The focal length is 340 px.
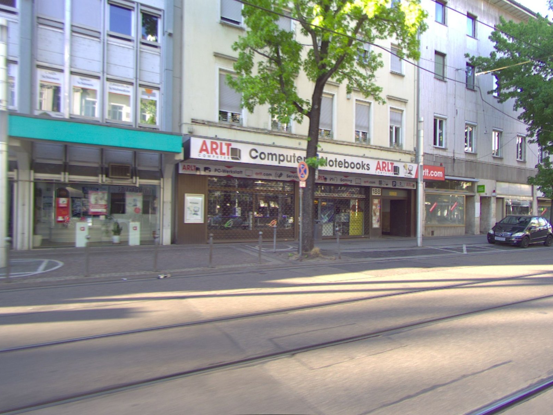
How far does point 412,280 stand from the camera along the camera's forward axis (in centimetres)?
801

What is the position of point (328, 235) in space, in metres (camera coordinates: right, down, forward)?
(2.81, 1.45, 18.24)

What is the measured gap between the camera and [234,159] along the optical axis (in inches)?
509

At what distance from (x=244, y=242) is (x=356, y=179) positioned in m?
7.19

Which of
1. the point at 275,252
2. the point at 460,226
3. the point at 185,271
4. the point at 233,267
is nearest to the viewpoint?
the point at 185,271

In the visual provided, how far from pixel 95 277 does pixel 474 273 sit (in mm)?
9570

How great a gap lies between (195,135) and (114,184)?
145 inches

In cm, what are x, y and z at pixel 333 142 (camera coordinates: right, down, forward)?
(292, -323, 1761)

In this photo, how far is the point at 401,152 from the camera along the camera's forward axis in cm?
2017

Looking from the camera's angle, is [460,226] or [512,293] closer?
[512,293]

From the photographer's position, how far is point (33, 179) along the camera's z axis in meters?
11.6

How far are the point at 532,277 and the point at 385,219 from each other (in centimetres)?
1384

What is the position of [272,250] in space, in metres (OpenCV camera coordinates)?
(-0.17, 1.59, 13.16)

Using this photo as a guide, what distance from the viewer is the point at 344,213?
739 inches

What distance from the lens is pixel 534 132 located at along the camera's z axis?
898 inches

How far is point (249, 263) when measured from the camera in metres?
10.5

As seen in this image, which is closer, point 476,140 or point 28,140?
point 28,140

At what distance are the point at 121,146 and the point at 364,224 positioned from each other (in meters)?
13.1

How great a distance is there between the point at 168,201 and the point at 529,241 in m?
19.5

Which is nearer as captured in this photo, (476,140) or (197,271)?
(197,271)

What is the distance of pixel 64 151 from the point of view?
1227 cm

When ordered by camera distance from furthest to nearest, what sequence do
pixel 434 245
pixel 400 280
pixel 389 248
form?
pixel 434 245, pixel 389 248, pixel 400 280

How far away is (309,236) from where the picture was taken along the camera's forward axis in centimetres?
1173
